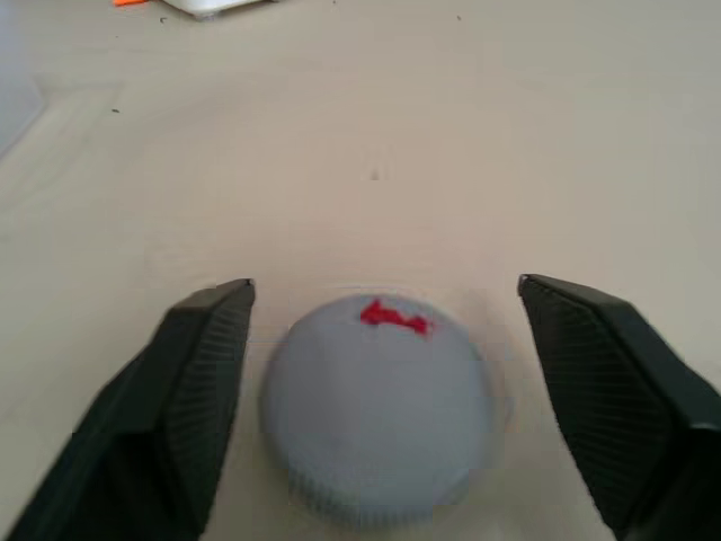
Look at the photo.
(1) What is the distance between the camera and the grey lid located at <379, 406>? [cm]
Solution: ~8.4 cm
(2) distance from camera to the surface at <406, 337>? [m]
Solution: ~0.094 m
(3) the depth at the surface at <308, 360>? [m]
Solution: ~0.093 m
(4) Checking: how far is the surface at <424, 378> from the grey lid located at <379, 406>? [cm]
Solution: ~1.1 cm
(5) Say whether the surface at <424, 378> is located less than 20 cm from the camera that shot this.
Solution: yep
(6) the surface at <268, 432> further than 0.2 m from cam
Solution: nope
